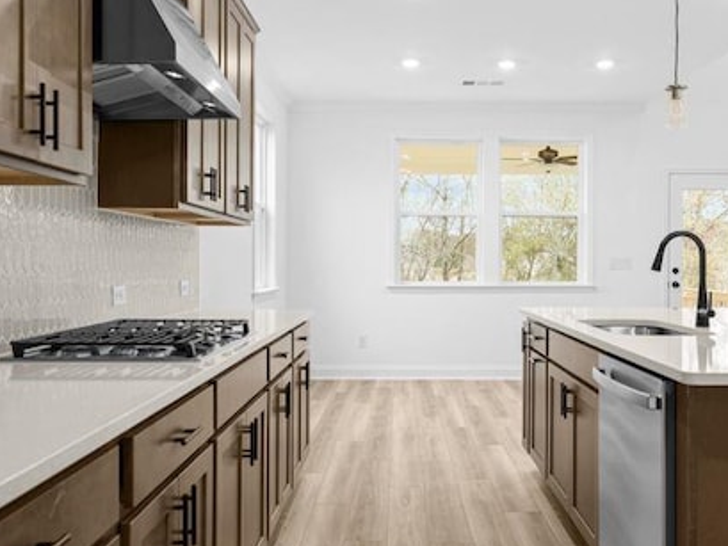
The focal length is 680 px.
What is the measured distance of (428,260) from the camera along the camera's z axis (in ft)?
22.0

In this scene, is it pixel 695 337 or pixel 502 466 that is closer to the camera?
pixel 695 337

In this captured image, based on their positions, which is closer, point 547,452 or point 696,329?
point 696,329

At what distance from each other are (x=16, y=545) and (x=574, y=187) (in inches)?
253

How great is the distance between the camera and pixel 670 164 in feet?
21.4

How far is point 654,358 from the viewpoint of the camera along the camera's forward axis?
5.85ft

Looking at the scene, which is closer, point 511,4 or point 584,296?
point 511,4

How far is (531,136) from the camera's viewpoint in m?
6.56

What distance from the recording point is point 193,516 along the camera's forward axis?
157 centimetres

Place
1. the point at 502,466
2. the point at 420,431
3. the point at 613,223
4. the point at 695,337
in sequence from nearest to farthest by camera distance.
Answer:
the point at 695,337 < the point at 502,466 < the point at 420,431 < the point at 613,223

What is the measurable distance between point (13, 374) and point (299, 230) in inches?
201

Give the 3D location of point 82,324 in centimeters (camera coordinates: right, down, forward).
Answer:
(-98, 18, 247)

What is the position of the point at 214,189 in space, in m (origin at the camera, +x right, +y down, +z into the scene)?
(-0.63, -0.35, 2.93)

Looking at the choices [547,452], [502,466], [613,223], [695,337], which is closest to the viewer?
[695,337]

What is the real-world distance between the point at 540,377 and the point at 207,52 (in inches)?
85.3

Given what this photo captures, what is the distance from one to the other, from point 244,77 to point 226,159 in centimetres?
55

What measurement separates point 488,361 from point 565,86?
267 centimetres

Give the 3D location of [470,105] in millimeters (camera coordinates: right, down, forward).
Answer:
(1040, -1621, 6549)

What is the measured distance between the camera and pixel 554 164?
6660mm

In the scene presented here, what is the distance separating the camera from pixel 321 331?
6.68m

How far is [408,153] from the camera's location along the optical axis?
6.68 metres

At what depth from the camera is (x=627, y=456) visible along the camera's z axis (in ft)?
6.35

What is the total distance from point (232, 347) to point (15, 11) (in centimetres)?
103
